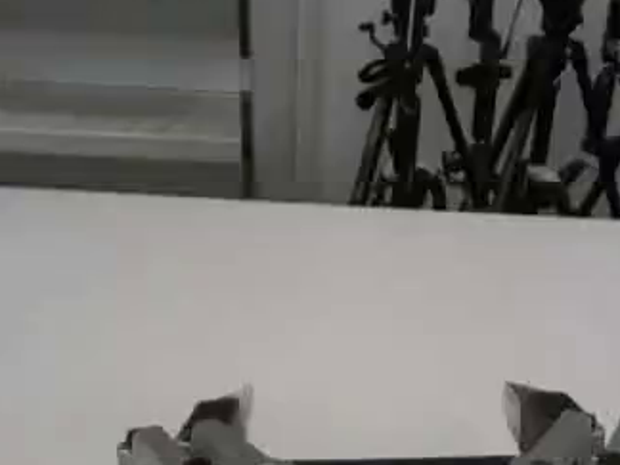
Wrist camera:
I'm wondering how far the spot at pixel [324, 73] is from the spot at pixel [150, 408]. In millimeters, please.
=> 1262 millimetres
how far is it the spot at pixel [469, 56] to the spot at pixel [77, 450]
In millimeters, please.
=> 1369 millimetres
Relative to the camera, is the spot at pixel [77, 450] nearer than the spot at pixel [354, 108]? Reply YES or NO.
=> YES
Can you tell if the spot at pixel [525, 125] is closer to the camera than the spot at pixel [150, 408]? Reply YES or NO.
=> NO
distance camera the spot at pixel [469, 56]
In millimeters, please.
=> 1481 millimetres
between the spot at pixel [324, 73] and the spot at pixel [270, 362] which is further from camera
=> the spot at pixel [324, 73]
